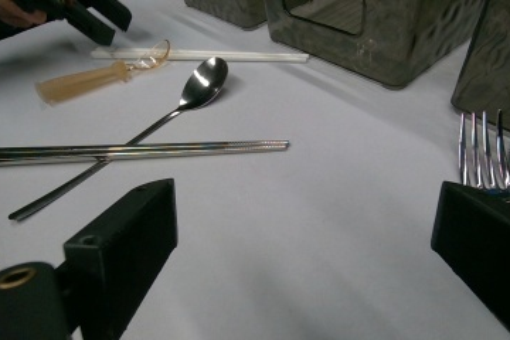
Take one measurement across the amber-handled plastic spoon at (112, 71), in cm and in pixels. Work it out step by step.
Real size ≈ 12.3 cm
Endpoints: (41, 96), (167, 53)
Apparent size = sqrt((167 - 41)^2 + (96 - 53)^2) = 133 px
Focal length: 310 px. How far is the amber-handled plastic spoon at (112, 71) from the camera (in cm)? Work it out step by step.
Depth = focal length * real size / apparent size = 310 * 12.3 / 133 = 28.7 cm
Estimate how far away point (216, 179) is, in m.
0.193
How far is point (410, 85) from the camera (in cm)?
22.0
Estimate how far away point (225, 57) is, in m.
0.293
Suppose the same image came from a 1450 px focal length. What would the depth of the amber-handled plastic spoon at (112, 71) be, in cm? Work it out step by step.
Depth = focal length * real size / apparent size = 1450 * 12.3 / 133 = 134.1 cm
